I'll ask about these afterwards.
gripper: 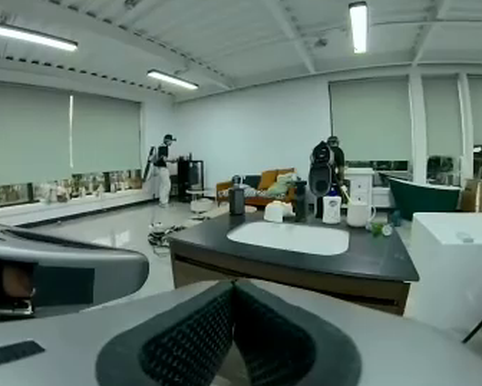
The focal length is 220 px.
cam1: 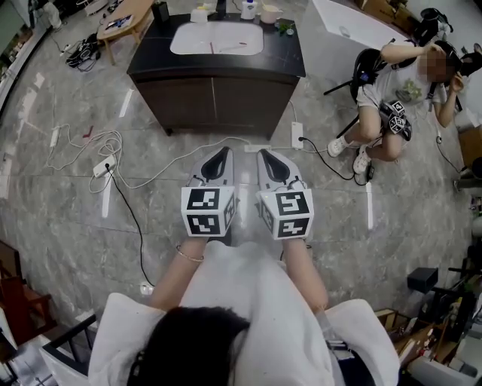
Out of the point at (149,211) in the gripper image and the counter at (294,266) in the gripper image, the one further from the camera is the point at (149,211) in the gripper image.
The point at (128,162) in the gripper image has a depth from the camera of 15.5 ft.
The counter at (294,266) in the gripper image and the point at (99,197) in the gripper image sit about 15.3 ft from each other.
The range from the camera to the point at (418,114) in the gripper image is 10.4 ft.
